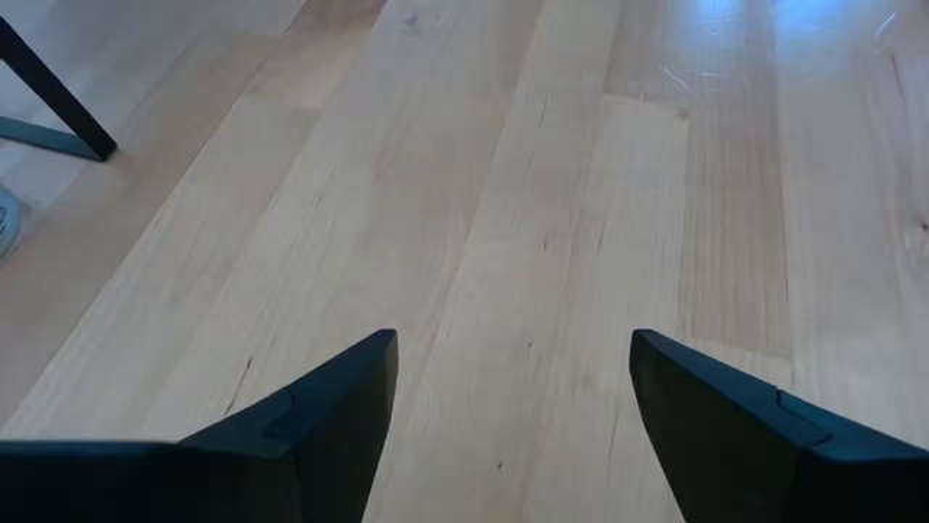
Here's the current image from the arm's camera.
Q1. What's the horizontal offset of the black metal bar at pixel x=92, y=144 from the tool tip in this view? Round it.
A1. Left: 18 cm.

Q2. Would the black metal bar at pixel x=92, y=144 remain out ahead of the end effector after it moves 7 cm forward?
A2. Yes.

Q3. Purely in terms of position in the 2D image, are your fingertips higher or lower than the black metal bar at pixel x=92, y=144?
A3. Lower.

